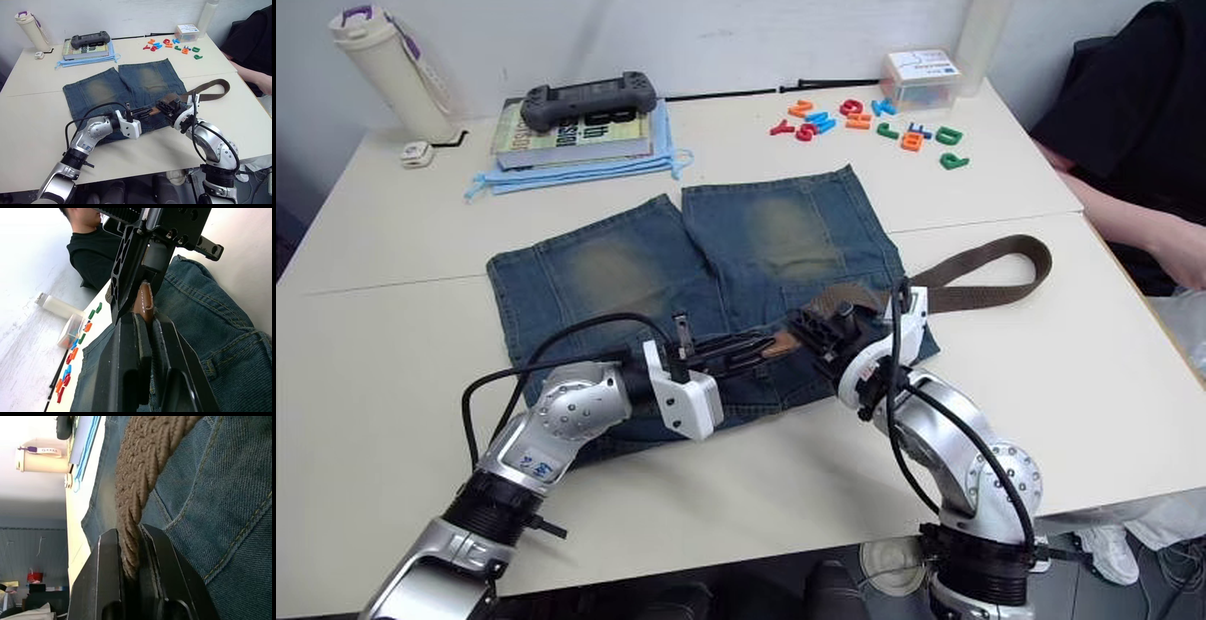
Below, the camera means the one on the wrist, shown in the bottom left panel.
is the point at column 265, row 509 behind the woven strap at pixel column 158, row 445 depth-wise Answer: yes
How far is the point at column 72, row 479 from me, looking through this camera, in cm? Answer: approximately 77.4 cm
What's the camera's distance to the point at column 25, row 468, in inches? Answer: approximately 28.9 in
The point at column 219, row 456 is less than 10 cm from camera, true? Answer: no
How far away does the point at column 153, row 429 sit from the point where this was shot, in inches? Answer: approximately 2.8 in
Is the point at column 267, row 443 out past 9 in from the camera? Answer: no
